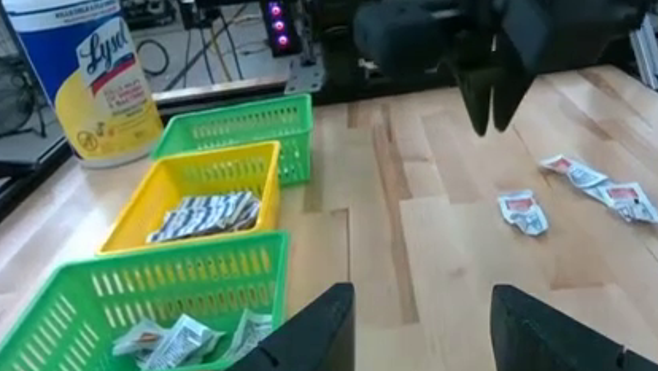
Q: Is it the bins at (204, 215) or point (2, 112) that's farther from the camera? Reply in plain English.
A: Point (2, 112) is further away.
Q: I want to know how far the bins at (204, 215) is from point (61, 74). Reply in plain English.
A: Approximately 0.299 m.
Q: Which is nearer to us in this shot, point (404, 10) or point (388, 183)? Reply in plain English.
A: Going with point (404, 10).
Q: What is the Euclidean distance between point (644, 257) and point (404, 10)? Reply in plain English.
A: About 0.231 m.
Q: What is the depth value of point (166, 265)? Reply in plain English.
A: Its depth is about 0.349 m.
Q: What distance is point (644, 257) from the camera at? Reply in plain English.
A: That's 0.332 m.
Q: point (61, 74) or point (441, 29) nearer to camera
Reply in plain English.
A: Going with point (441, 29).
